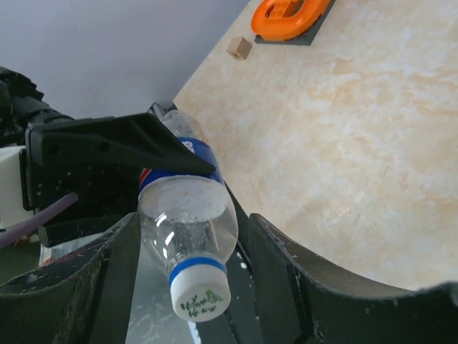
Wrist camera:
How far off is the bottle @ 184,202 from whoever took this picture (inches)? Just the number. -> 8.0
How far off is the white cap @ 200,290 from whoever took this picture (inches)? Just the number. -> 6.0
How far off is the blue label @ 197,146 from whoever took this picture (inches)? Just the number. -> 10.1
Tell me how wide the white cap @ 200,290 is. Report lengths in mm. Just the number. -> 30
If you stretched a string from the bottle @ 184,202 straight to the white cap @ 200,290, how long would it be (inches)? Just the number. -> 2.5
